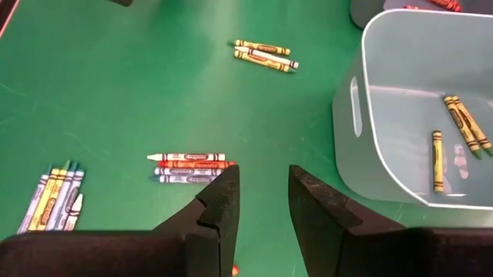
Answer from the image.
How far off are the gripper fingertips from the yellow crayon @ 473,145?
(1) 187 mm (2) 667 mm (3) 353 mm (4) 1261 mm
3
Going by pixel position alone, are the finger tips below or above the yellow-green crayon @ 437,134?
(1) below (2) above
1
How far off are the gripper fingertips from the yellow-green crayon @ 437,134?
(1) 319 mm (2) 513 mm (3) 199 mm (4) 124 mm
1
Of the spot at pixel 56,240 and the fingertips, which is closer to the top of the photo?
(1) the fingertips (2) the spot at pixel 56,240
1
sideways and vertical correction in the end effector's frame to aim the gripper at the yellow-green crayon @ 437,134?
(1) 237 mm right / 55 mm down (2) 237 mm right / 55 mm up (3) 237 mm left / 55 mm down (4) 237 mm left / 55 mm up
1
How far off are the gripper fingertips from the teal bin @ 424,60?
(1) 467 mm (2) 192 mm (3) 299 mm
3
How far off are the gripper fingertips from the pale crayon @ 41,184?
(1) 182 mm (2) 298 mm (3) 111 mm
2
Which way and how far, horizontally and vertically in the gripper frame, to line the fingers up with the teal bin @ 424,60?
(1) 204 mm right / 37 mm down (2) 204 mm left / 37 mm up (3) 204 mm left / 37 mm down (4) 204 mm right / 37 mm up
4
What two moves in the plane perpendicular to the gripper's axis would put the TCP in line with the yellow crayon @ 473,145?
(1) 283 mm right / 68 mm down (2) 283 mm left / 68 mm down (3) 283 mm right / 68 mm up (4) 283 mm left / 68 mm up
1
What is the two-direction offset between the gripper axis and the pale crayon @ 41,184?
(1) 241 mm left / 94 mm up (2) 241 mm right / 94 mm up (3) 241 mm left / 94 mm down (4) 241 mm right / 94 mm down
3
